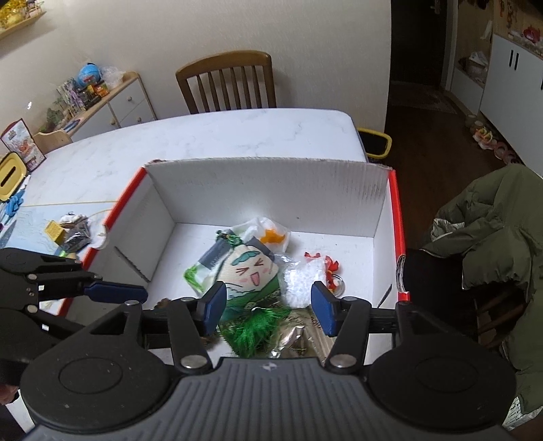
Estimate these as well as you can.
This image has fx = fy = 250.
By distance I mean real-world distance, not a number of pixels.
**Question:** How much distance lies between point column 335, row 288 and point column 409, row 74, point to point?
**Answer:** ~2909 mm

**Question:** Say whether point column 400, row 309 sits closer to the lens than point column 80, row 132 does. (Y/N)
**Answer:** Y

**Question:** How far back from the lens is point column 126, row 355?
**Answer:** Somewhere near 52 mm.

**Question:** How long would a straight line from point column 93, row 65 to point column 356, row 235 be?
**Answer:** Somewhere around 1570 mm.

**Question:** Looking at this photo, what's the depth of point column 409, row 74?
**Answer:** It's about 2094 mm away.

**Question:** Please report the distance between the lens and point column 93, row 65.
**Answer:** It's 954 mm away.

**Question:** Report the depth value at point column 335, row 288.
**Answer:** The camera is 257 mm from point column 335, row 288.

